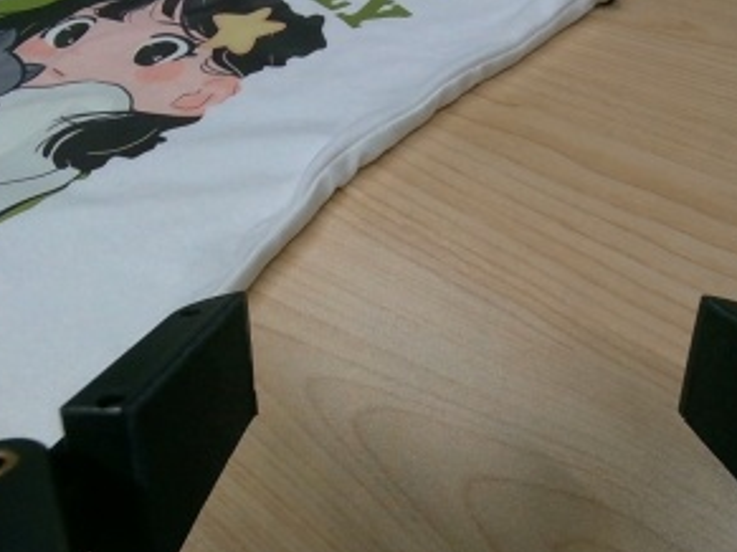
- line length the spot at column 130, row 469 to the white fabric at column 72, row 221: 0.130 m
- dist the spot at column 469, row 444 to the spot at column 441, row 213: 0.074 m
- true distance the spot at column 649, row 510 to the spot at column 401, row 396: 0.058 m
